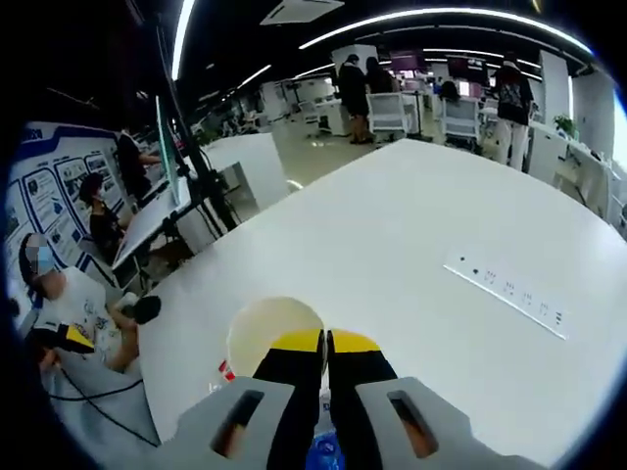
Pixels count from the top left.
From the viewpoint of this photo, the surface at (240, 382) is 0.05 meters away.
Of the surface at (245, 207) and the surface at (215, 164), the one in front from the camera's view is the surface at (215, 164).
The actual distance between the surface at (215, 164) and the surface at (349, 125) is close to 2.92 meters.
